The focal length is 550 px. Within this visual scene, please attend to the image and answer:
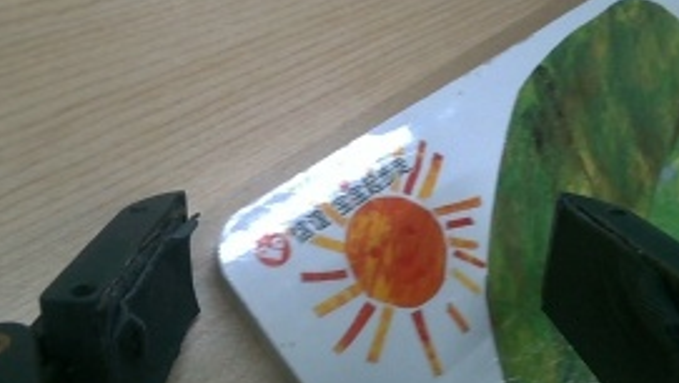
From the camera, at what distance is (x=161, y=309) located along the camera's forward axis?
0.075 meters

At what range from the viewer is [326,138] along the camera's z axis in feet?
0.428

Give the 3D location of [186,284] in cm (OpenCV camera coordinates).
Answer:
(-2.4, 1.5, 8.4)

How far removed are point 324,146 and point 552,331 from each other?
0.063m

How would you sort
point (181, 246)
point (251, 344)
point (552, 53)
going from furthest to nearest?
point (552, 53) > point (251, 344) > point (181, 246)

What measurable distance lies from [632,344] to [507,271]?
0.101ft

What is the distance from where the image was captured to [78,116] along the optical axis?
0.113m

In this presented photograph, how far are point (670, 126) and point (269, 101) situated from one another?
0.350ft

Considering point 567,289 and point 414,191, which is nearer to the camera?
point 567,289

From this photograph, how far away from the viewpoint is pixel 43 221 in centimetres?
10.1

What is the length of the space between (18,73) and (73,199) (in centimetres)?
3.2

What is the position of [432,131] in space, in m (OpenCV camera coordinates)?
(0.021, -0.014, 0.129)

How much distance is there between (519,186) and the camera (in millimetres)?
115

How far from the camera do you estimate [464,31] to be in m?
0.161

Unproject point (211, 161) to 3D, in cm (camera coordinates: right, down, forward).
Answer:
(-2.8, -0.7, 11.8)

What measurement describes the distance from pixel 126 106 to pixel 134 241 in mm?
53

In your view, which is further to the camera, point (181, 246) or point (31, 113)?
point (31, 113)

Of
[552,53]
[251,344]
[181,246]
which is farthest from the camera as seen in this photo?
[552,53]

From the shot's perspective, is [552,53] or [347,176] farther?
[552,53]

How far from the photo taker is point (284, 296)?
103 millimetres

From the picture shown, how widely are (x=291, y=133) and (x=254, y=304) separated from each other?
0.044 m

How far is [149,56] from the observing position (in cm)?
12.4

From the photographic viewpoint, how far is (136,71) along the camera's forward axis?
0.399 feet
